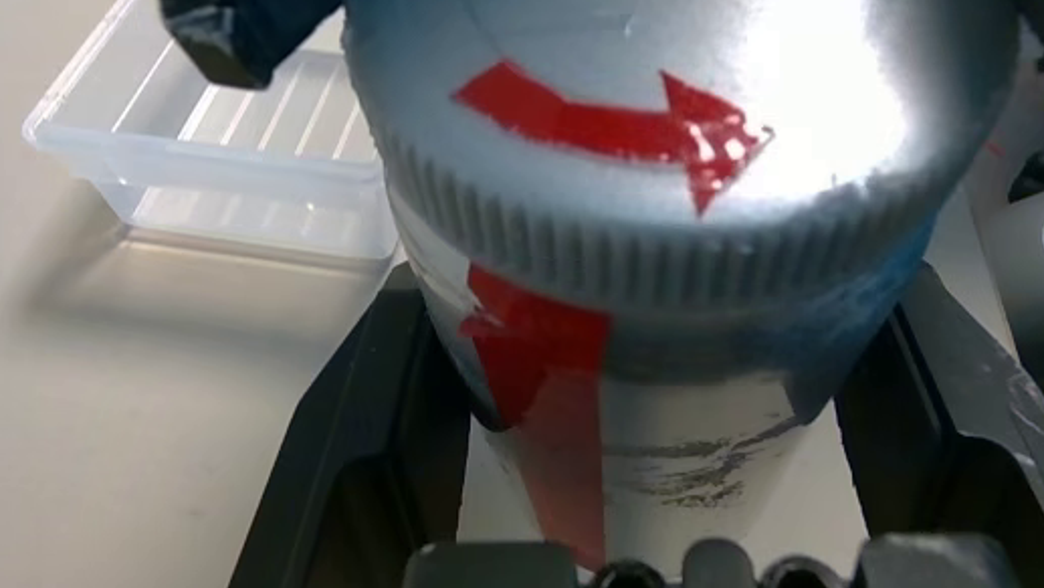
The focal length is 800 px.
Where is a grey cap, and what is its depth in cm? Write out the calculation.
Pixel: (681, 33)
Edges: (346, 41), (1014, 41)
Size in pixels = 1014 − 346 = 668 px
Physical size ≈ 5.5 cm
Distance from the camera = focal length × physical size / size in pixels = 800 × 5.5 / 668 = 6.6 cm
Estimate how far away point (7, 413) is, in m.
0.211
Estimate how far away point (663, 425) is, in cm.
7.7
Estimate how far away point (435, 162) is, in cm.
5.9
